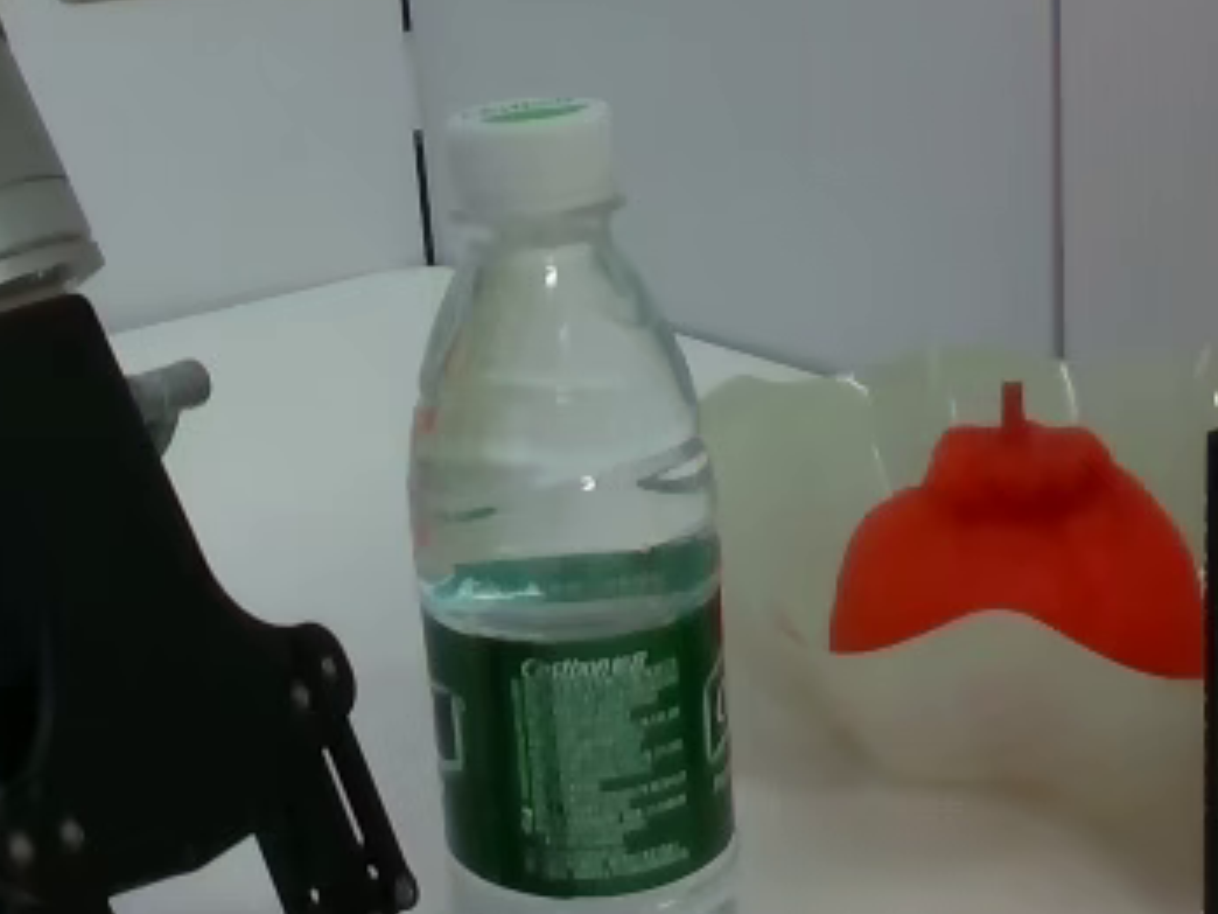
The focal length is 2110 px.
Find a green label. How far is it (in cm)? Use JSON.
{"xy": [586, 751], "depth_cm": 40.9}
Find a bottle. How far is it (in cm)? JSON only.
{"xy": [561, 481], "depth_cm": 40.0}
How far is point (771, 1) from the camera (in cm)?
80.4
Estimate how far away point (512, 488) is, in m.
0.403
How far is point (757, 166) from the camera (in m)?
0.834
